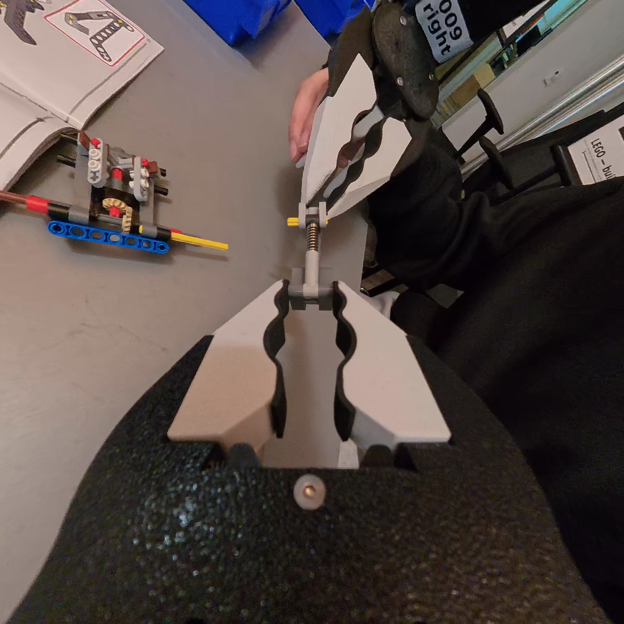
What distance separates pixel 372,375 from the camera? Measure in cm. Number only.
Answer:
8.0
Pixel 331,96 is less than 26 cm from camera, true?
Answer:
yes
Tell me if pixel 266,100 is nearer to the camera than 70 cm.
Answer:
yes
Is pixel 140,85 nearer to the camera than pixel 602,91, or the other way round?
Answer:
pixel 140,85
How far away does pixel 494,262 sit from the point where this was shot? Measure in cm. Number only.
Answer:
34.7
Has pixel 482,56 got more than 200 cm of space between it and the camera?
Answer:
yes
